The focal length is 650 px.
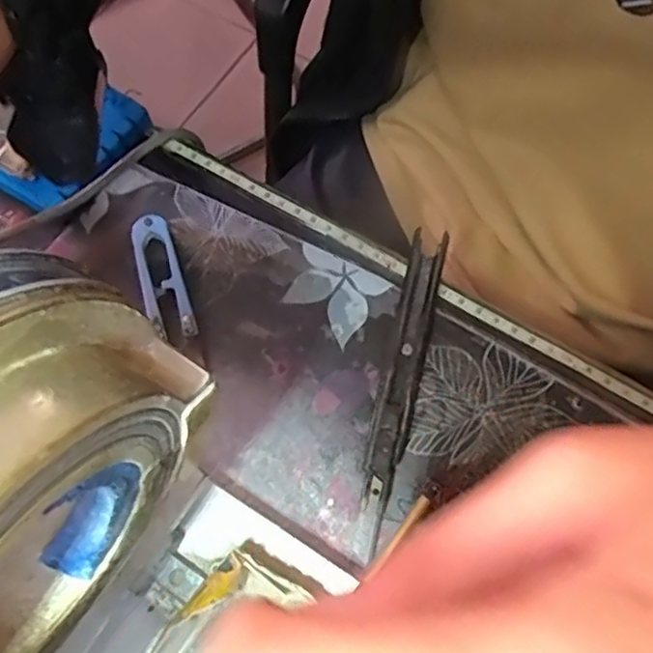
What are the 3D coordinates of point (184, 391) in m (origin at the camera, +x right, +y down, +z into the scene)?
(-0.037, 0.017, 0.168)

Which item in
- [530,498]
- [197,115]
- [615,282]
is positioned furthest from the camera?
[197,115]

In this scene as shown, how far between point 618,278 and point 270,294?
0.22 meters

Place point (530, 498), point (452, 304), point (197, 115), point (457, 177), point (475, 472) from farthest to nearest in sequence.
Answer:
point (197, 115), point (457, 177), point (452, 304), point (475, 472), point (530, 498)

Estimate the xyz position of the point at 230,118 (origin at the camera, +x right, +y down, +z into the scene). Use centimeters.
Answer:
(-18.3, -39.7, 123.4)

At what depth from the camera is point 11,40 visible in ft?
0.80

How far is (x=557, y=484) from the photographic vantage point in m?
0.11

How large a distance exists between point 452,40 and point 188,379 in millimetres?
326

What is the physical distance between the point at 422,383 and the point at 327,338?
5.2cm

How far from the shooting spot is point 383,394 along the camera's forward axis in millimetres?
305

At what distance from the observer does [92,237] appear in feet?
1.13

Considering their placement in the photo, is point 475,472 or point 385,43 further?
point 385,43

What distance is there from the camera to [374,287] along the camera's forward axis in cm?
33.5

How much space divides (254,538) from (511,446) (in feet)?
0.41

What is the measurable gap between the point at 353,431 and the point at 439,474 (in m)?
0.04

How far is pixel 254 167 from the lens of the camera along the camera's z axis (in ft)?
3.73

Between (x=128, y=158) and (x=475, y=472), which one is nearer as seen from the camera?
(x=475, y=472)

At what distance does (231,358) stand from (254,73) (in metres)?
1.06

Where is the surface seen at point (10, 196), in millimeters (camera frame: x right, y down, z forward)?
(-168, -69, 344)

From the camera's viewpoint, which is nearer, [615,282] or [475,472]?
[475,472]

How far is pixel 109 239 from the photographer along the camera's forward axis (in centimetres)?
34.4

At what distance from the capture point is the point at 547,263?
438mm

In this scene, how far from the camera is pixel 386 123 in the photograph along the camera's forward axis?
49.1cm
